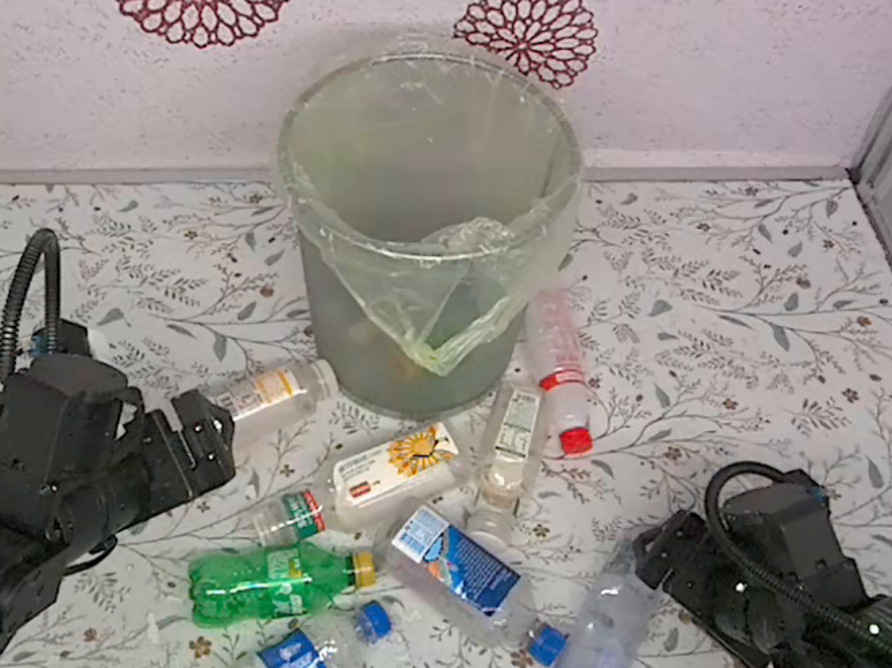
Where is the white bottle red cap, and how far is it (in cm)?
(554, 334), 102.0 cm
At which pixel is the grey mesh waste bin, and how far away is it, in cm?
(430, 216), 80.9 cm
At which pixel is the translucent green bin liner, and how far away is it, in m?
(464, 169), 0.970 m
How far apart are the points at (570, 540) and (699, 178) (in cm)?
53.7
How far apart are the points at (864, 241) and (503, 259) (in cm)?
62.3
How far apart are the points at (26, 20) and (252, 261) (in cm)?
36.4
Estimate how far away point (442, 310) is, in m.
0.825
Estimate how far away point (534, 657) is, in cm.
84.6
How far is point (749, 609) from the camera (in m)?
0.708
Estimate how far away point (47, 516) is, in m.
0.545
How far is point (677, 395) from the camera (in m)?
1.040
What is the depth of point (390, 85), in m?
0.960
